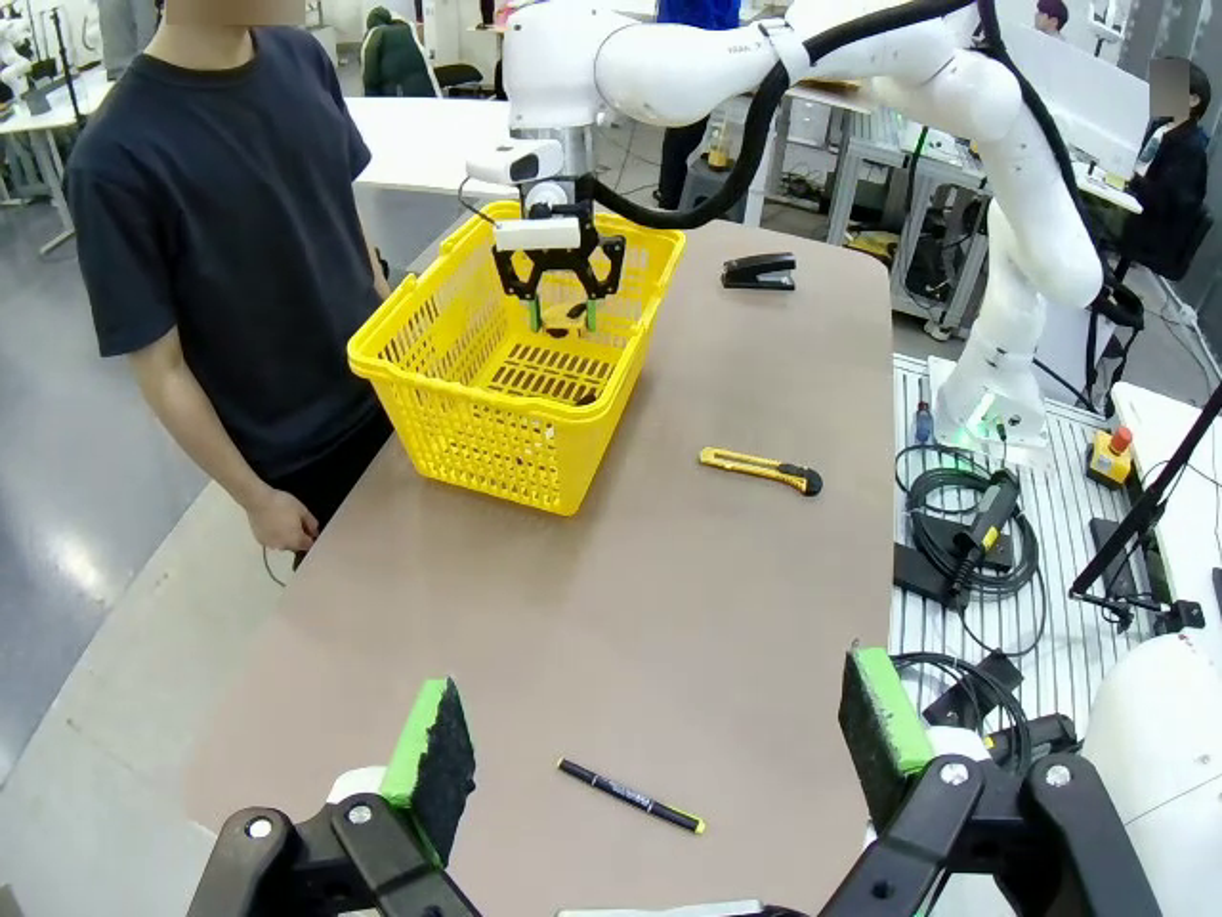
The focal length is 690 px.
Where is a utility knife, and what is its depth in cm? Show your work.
Location: (760, 469)
Edge pixels: (703, 450), (822, 486)
Apparent size = sqrt((822 - 703)^2 + (486 - 450)^2) = 124 px
Physical size: about 14.4 cm
Depth = focal length * physical size / apparent size = 690 * 14.4 / 124 = 80.1 cm
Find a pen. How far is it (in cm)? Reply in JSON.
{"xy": [631, 795], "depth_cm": 52.6}
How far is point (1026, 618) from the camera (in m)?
0.817
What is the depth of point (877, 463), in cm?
80.6
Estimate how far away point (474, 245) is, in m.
0.784
